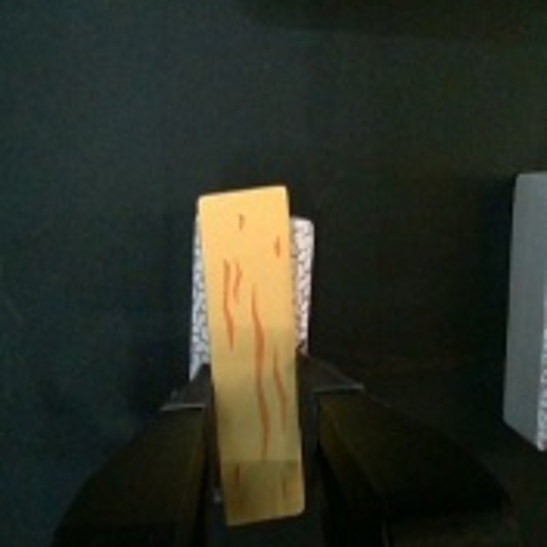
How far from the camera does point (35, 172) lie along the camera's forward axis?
149 mm

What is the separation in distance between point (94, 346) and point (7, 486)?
49 millimetres

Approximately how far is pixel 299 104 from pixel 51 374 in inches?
4.11

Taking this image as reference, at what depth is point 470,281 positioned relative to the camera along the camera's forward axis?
17.1 centimetres

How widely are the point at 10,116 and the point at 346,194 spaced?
107mm

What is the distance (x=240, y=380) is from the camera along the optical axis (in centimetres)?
12.8

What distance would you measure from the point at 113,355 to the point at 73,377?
15 mm

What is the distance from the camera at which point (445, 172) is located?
0.543 feet

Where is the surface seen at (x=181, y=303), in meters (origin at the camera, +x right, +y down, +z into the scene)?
(-0.030, 0.007, 0.159)

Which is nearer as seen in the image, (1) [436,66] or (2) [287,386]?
(2) [287,386]

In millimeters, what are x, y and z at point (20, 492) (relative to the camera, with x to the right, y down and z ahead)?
(-87, 57, 160)

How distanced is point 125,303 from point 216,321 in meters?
0.044

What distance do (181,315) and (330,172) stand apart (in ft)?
0.196

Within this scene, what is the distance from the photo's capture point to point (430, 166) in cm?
16.4

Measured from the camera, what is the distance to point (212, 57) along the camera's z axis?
0.152 metres

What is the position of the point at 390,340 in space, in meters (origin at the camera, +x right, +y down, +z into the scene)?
(0.040, 0.017, 0.170)

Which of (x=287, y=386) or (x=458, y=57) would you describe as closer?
(x=287, y=386)

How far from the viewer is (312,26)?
0.509 ft

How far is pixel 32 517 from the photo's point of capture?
0.161m

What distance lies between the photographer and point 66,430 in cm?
15.9
